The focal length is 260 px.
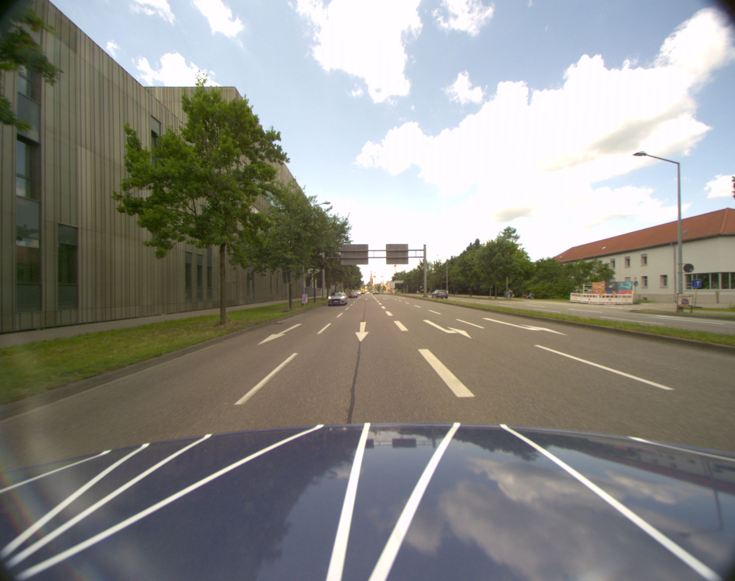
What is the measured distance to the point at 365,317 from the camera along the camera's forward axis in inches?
623

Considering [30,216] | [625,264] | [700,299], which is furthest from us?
[625,264]

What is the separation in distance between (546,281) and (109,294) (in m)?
51.1

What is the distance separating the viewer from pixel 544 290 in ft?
135

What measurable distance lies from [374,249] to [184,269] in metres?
24.4

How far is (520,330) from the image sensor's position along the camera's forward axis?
9.42 m

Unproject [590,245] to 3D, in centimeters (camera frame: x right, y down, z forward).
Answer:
(5075, -1028, 6026)

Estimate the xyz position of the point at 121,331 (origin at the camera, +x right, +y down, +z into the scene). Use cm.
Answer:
(-1024, 170, 1104)

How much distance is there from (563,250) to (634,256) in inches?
1119

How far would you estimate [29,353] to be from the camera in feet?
23.4

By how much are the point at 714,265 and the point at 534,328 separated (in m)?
42.9

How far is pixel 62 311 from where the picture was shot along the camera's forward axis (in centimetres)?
1136

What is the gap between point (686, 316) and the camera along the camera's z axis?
49.8 feet

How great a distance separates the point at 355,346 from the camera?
7.71 meters

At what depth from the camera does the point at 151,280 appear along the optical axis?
1597 cm

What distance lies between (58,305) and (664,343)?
68.3 feet

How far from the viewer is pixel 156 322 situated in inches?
545

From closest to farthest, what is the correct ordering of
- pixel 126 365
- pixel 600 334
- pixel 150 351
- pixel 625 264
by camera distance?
pixel 126 365 < pixel 150 351 < pixel 600 334 < pixel 625 264

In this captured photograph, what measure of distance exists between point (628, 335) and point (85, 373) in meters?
13.0

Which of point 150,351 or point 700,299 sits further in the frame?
point 700,299

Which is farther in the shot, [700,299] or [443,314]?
[700,299]

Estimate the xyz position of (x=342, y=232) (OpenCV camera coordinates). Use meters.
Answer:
(-3.61, -8.61, 39.38)

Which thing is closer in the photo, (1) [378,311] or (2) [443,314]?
(2) [443,314]
